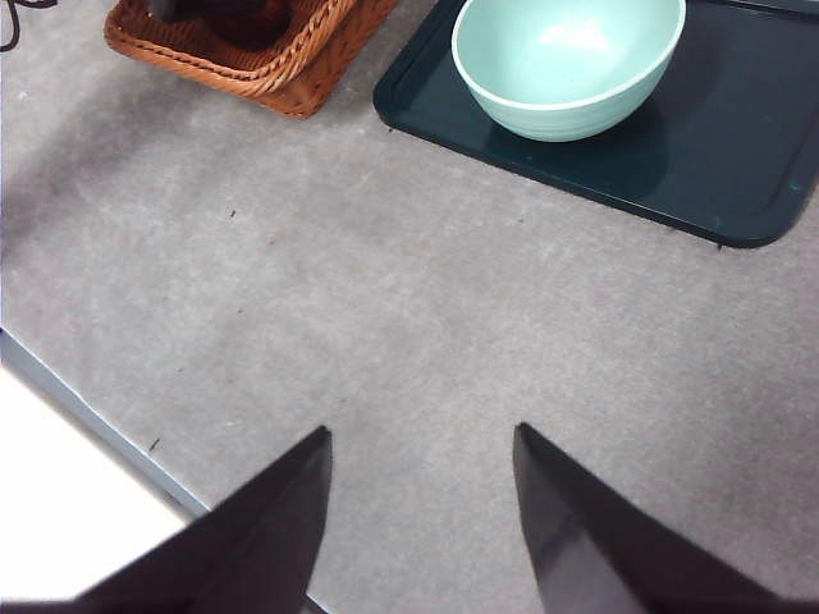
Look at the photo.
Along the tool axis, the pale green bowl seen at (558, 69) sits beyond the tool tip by 288 mm.
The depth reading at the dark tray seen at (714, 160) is 312 mm.
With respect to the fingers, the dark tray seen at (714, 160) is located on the right.
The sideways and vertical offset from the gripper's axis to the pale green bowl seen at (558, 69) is 87 mm to the right and 79 mm up.
